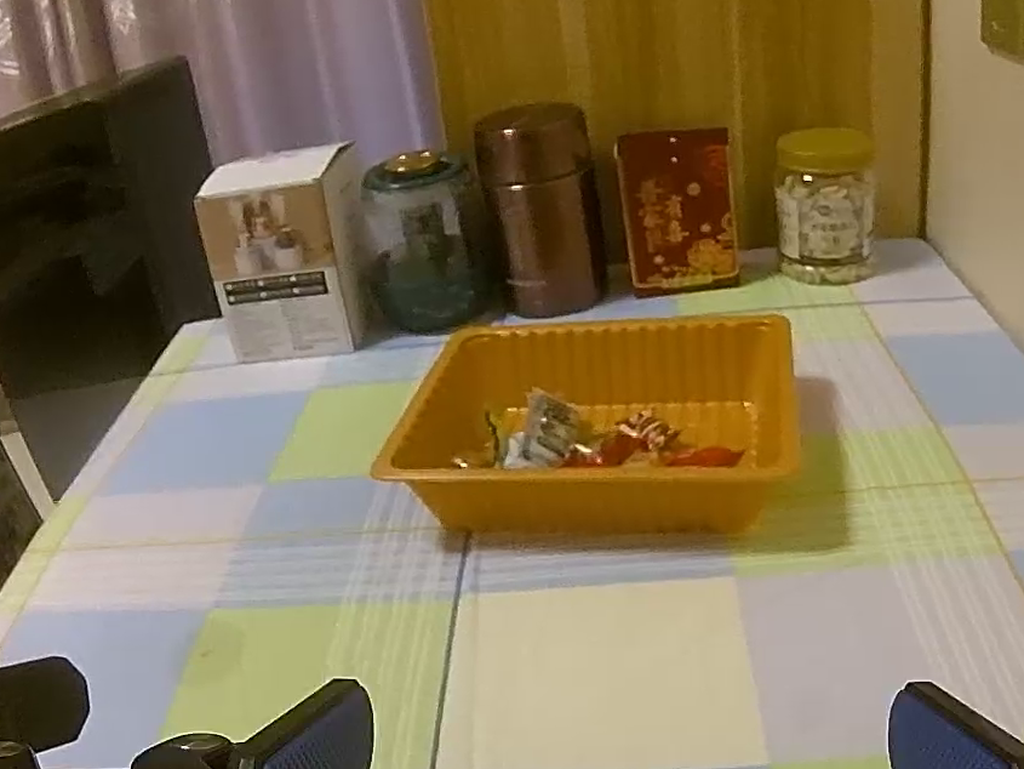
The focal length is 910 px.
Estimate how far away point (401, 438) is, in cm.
59.4
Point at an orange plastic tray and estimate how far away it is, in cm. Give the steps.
Position in the image: (438, 415)
Opposite edges: (388, 435), (800, 423)
Size in the image = sqrt((800 - 388)^2 + (435 - 423)^2) = 412 px
True size ≈ 27.2 cm
Distance = focal length * true size / size in the image = 910 * 27.2 / 412 = 60.1 cm
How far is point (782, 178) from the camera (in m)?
0.839
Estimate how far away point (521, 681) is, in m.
0.493
